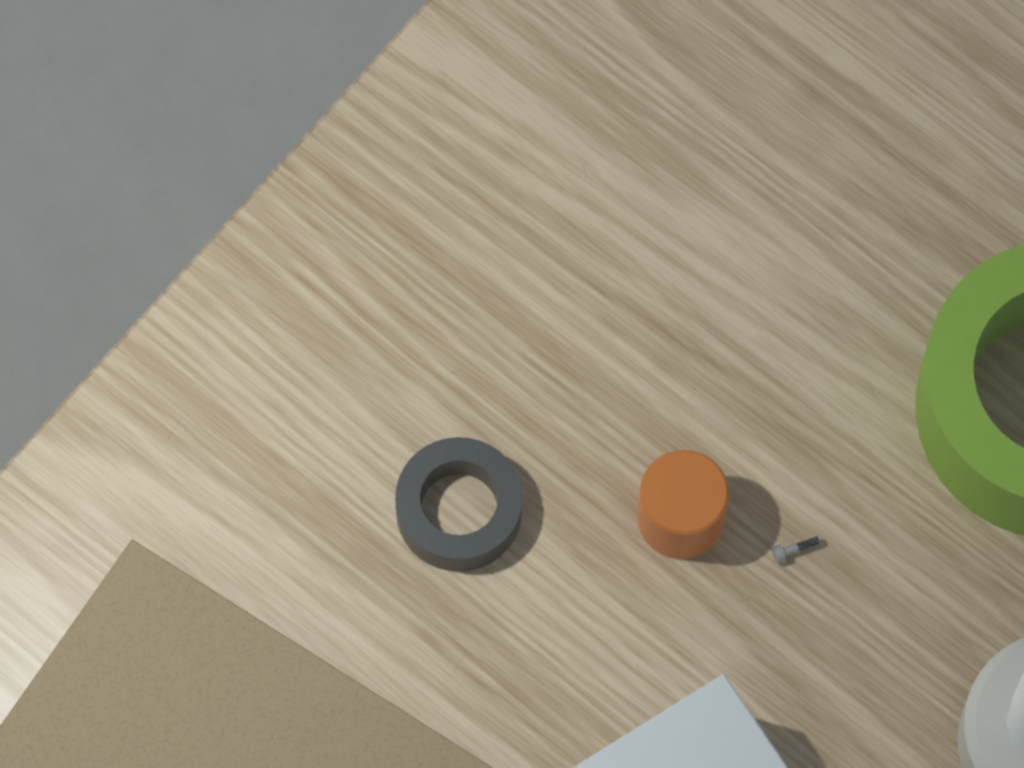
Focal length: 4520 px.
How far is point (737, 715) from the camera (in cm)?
179.4
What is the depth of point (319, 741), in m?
1.81
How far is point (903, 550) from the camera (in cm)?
187.2
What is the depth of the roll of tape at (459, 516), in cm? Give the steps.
True size ≈ 5.5 cm
Edge pixels: (459, 437), (459, 571)
Apparent size = 571 − 437 = 134 px
Depth = focal length × true size ÷ apparent size = 4520 × 5.5 ÷ 134 = 185.5 cm
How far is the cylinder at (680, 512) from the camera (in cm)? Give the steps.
True size ≈ 4.6 cm
Edge pixels: (673, 557), (691, 451)
Apparent size = √((691 − 673)² + (557 − 451)²) = 108 px
Depth = focal length × true size ÷ apparent size = 4520 × 4.6 ÷ 108 = 192.5 cm
